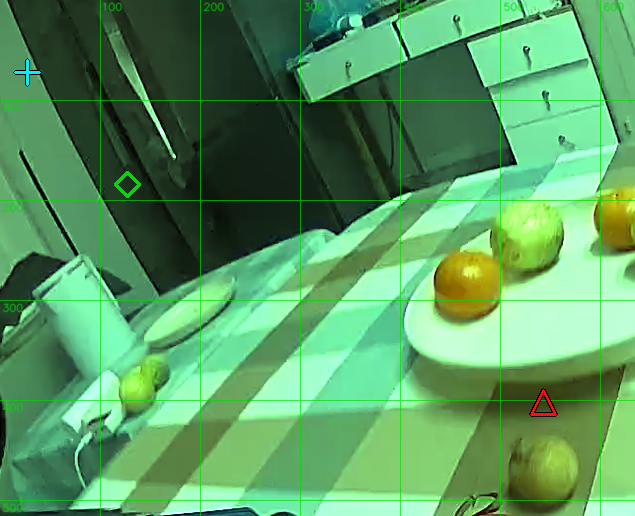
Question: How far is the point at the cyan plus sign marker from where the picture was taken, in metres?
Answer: 3.55

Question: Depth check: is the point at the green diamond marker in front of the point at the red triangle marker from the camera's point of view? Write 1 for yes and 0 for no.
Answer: 0

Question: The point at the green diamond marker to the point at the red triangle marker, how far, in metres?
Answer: 3.51

